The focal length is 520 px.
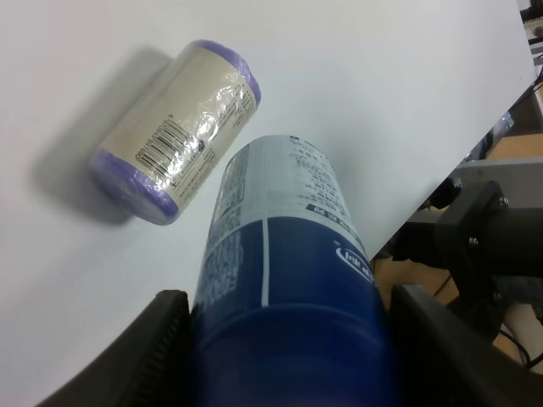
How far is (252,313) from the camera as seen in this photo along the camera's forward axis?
0.289 feet

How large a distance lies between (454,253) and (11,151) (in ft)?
1.280

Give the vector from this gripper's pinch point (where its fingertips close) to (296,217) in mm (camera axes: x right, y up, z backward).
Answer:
(2, 25, -2)

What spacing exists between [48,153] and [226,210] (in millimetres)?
229

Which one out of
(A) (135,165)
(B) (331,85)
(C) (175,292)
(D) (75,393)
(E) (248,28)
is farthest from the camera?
(B) (331,85)

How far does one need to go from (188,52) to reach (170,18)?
56 mm

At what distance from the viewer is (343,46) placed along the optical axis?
493 millimetres

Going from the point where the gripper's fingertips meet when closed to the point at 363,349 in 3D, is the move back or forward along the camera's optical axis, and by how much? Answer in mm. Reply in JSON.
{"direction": "back", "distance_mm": 34}

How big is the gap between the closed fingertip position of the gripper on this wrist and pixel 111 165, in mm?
215

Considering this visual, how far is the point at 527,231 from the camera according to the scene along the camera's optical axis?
1.565 ft

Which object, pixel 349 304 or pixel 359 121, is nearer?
pixel 349 304

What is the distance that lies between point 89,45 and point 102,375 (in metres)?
0.306

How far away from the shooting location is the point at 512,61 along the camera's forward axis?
2.285ft

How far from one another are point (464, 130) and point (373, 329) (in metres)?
0.585

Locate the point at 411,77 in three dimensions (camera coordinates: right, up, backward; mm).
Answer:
(147, 136, -560)

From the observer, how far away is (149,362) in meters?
0.088

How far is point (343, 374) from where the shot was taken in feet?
0.267

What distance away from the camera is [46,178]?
326mm

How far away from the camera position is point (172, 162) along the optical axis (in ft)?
1.029

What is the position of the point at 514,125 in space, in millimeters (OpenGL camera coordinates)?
(622, 205, -1353)

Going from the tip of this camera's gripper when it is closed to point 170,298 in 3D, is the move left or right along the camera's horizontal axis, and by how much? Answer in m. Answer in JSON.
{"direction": "left", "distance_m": 0.026}

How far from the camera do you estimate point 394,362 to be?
9.5 cm

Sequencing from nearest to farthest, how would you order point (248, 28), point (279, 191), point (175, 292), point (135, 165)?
point (175, 292) → point (279, 191) → point (135, 165) → point (248, 28)

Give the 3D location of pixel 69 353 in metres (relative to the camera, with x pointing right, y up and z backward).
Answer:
(-0.131, -0.096, -0.337)

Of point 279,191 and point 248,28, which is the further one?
point 248,28

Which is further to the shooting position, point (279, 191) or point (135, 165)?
point (135, 165)

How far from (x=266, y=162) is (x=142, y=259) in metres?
0.229
